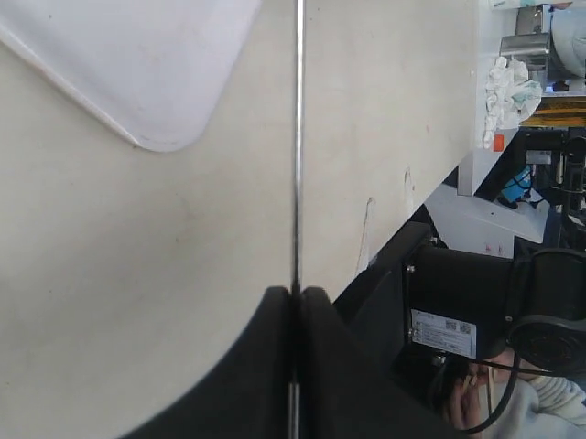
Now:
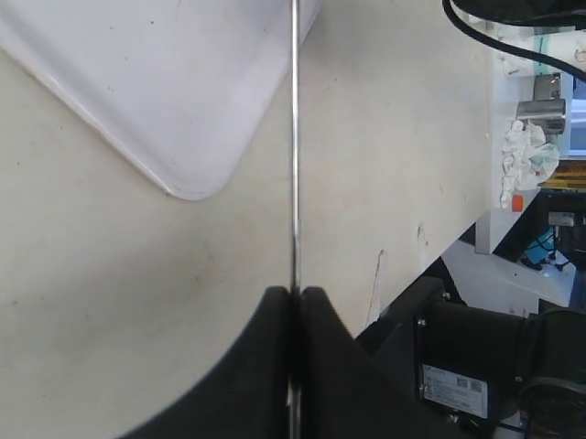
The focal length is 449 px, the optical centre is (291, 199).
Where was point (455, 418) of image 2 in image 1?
[443, 358]
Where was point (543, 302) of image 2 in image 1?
[518, 239]
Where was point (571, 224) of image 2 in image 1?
[548, 162]
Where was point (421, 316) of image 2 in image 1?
[410, 263]
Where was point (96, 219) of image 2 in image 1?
[50, 177]
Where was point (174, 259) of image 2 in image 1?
[148, 219]
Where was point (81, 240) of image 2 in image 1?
[33, 203]
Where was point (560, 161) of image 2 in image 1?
[542, 98]
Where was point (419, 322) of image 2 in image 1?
[408, 268]
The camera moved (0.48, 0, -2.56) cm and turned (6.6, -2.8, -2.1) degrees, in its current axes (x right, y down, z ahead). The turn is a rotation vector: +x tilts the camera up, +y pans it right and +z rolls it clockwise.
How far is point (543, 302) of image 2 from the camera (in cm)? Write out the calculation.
In image 1: (518, 239)
Lens distortion: small
With the camera's turn undone = (518, 239) rotated by (-6.6, 2.8, 2.1) degrees = (548, 303)
Parallax in x = 548 - 543 = 5 px, too small to triangulate
Depth by eye ~ 140.7 cm
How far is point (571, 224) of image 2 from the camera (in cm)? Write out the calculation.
In image 1: (548, 162)
Lens distortion: small
With the camera's turn undone = (548, 162) rotated by (-6.6, 2.8, 2.1) degrees = (578, 224)
Parallax in x = 578 - 571 = 7 px, too small to triangulate
Depth by eye ~ 125.7 cm
